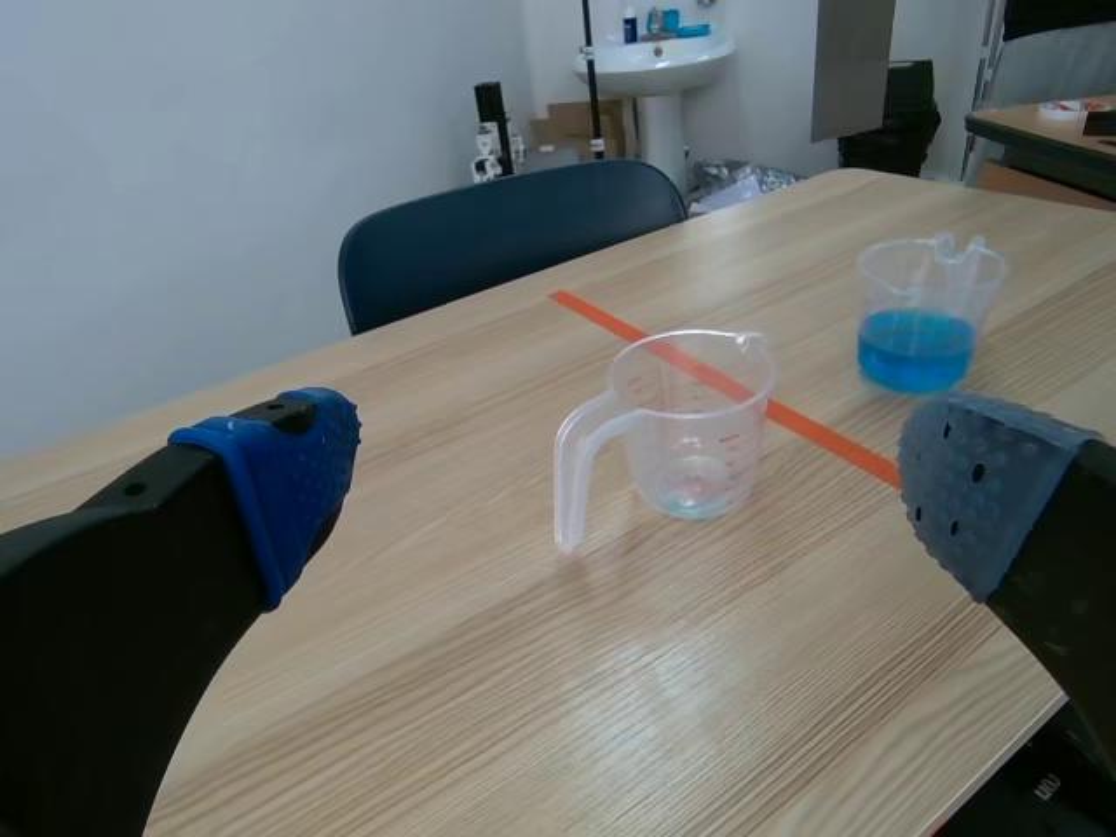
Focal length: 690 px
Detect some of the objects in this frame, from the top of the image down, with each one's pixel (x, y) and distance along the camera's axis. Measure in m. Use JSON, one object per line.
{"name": "white sink", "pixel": [670, 67], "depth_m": 2.270}
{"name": "cardboard box", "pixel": [572, 119], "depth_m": 2.650}
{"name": "black trash bin", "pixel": [912, 121], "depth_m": 2.333}
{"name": "cardboard box", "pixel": [544, 131], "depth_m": 2.684}
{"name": "clear plastic bag", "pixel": [717, 183], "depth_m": 2.593}
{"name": "dark blue chair", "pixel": [405, 260], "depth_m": 0.783}
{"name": "clear plastic measuring cup", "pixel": [928, 302], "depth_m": 0.453}
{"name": "clear plastic measuring cup", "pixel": [689, 407], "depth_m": 0.438}

